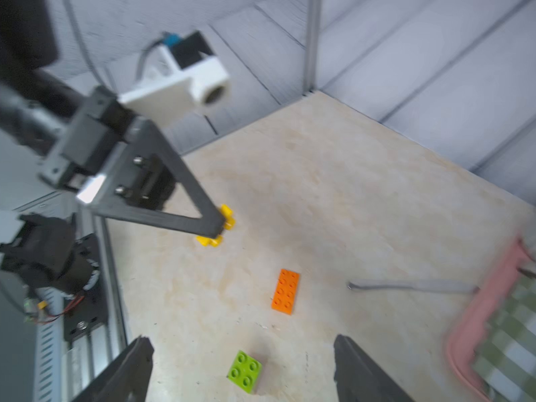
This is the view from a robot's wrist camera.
Where would the pink tray @ x=467, y=334 land, bottom or top, once the image is given a quarter-turn counterclockwise? Answer: Top.
If you had to point to where the pink tray @ x=467, y=334 is, would you point right or left of centre? Answer: Right.
